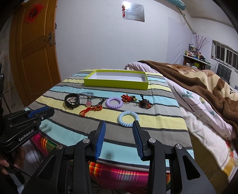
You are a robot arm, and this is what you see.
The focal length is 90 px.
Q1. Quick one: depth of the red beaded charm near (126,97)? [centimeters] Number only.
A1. 29.2

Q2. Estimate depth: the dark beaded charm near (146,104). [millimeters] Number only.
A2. 266

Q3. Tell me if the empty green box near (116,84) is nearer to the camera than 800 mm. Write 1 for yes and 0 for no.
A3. 1

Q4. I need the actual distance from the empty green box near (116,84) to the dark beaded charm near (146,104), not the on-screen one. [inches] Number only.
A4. 6.1

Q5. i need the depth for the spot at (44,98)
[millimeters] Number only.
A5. 312

